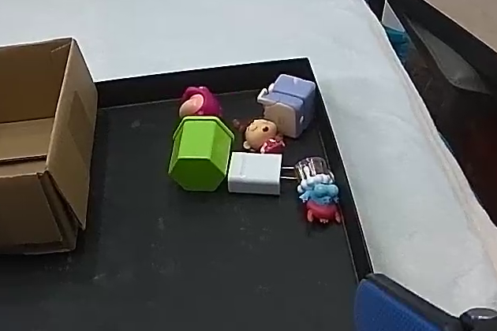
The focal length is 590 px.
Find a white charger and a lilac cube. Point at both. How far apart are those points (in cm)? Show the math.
White charger: at (255, 172), depth: about 49.1 cm
Lilac cube: at (290, 102), depth: about 52.2 cm
Offset across the image: about 7.2 cm
Depth offset = 52.2 - 49.1 = 3.1 cm
Straight-line distance = sqrt(offset across the image^2 + depth offset^2) = sqrt(7.2^2 + 3.1^2) = 7.8 cm
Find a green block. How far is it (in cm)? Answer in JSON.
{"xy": [199, 153], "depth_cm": 48.3}
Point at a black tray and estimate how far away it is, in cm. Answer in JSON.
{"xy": [164, 295], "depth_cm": 43.5}
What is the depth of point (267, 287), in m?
0.43
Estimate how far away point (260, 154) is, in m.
0.52
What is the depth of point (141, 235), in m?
0.48
